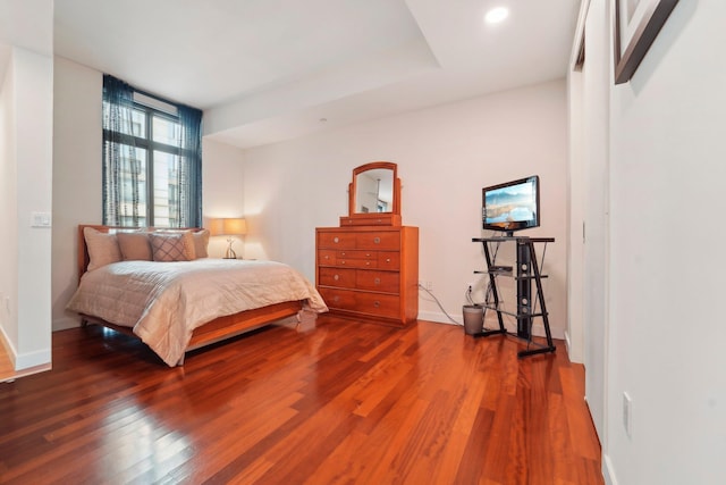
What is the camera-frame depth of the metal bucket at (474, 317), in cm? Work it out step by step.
Edge pixels: (473, 304), (473, 335)
True size across the line of sight ≈ 29.7 cm
Apparent size = 335 - 304 = 31 px
Focal length ≈ 310 px
Depth = focal length · true size / apparent size = 310 · 29.7 / 31 = 297.0 cm
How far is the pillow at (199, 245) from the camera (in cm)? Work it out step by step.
Edge pixels: (200, 229), (204, 258)
True size across the line of sight ≈ 37.8 cm
Apparent size = √((204 - 200)² + (258 - 229)²) = 29 px
Depth = focal length · true size / apparent size = 310 · 37.8 / 29 = 404.1 cm
